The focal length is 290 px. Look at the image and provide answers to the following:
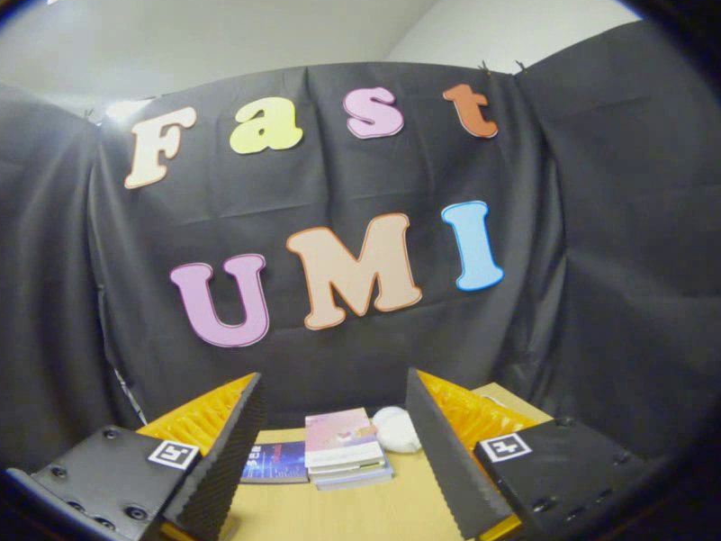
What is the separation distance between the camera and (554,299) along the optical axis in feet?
3.121

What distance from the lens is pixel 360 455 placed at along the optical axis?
0.477 meters

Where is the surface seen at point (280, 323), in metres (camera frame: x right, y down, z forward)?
(-0.229, 0.177, 0.817)

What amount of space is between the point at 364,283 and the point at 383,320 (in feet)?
0.461

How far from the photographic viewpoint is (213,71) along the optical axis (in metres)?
1.918

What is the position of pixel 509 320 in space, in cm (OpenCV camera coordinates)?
(50.2, 19.5, 89.7)

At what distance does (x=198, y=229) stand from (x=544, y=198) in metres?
1.215

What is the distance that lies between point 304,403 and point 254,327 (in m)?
0.323

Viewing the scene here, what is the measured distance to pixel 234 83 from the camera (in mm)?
777

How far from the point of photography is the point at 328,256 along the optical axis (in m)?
0.825

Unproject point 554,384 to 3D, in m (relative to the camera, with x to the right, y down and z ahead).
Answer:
(0.846, 0.564, 0.979)

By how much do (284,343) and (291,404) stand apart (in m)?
0.243

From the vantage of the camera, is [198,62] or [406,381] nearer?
[406,381]

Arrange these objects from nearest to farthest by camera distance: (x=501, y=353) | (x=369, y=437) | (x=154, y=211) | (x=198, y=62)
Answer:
1. (x=369, y=437)
2. (x=154, y=211)
3. (x=501, y=353)
4. (x=198, y=62)

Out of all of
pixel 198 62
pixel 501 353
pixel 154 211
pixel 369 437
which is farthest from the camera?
pixel 198 62

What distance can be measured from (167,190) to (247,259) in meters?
0.385

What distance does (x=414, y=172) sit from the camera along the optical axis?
0.870 m

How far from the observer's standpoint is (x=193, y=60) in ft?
5.318

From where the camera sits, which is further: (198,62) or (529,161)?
(198,62)

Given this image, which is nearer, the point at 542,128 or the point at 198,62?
the point at 542,128

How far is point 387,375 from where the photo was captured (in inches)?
33.65

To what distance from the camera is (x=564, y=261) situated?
0.969 m

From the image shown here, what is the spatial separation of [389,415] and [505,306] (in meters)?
0.567
